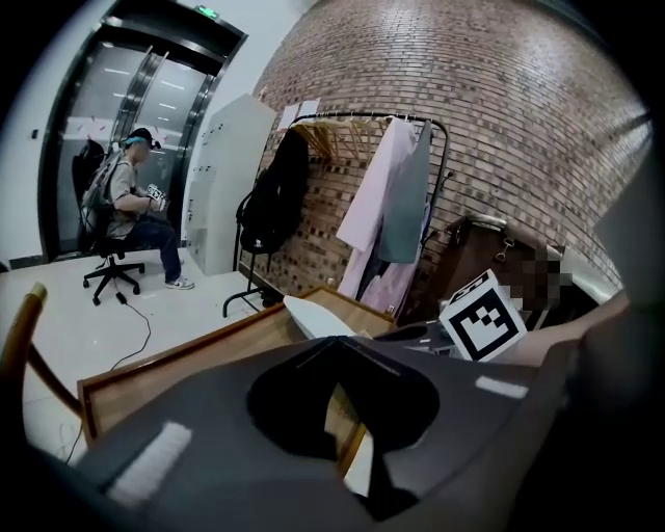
The camera is separated from pixel 418,227 by 0.4m.
The camera is separated from pixel 315,196 by 1.1m.
The camera is separated from pixel 202,234 by 1.3m.
The camera is separated from pixel 287,127 by 1.2m.
The camera is separated from pixel 225,206 by 1.3m.
The camera is separated from pixel 322,220 by 1.1m.
The range from the camera to pixel 228,288 is 1.4m.
